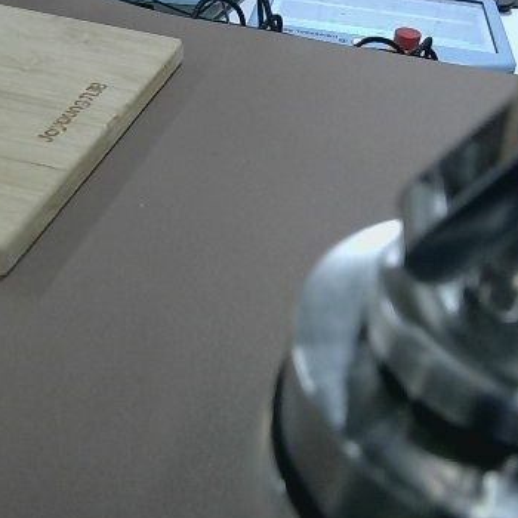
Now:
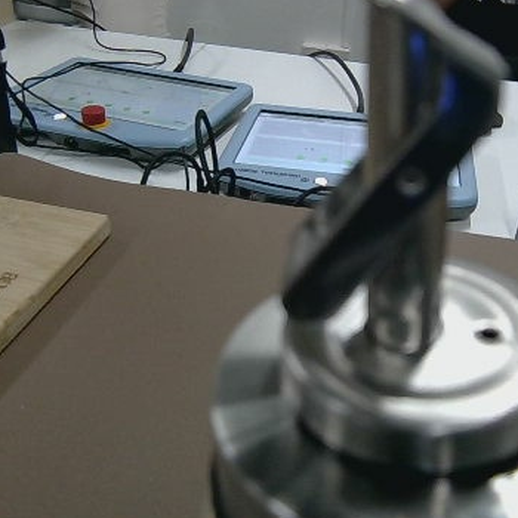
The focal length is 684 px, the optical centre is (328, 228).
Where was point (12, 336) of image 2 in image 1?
[112, 142]
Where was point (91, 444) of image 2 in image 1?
[221, 236]
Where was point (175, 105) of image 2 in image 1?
out of view
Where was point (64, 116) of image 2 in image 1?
out of view
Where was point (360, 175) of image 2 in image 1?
moved
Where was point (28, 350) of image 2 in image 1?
[131, 156]
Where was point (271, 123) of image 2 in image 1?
out of view
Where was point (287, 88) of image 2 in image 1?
out of view
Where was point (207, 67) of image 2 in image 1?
out of view
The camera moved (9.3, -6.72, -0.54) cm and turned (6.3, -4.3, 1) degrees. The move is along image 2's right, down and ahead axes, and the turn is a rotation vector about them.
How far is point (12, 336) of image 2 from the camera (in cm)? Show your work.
Same point in image 1: (112, 142)
Lens distortion: small
Without the rotation = (112, 142) rotated by (-6.3, 4.3, -1) degrees = (168, 222)
Disparity in x = 168 - 12 = 156 px
Pixels from centre = 168 - 328 = -160 px
Depth = (focal length * move right - pixels from centre * move ahead) / disparity = (684 * 9.3 - (-160) * (-0.54)) / 156 = (6361.2 - 86.4) / 156 = 6274.8 / 156 = 40.2 cm
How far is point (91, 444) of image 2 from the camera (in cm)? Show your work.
Same point in image 1: (221, 236)
Lens distortion: small
Without the rotation = (221, 236) rotated by (-6.3, 4.3, -1) degrees = (273, 313)
Disparity in x = 273 - 91 = 182 px
Pixels from centre = 273 - 328 = -55 px
Depth = (focal length * move right - pixels from centre * move ahead) / disparity = (684 * 9.3 - (-55) * (-0.54)) / 182 = (6361.2 - 29.7) / 182 = 6331.5 / 182 = 34.8 cm
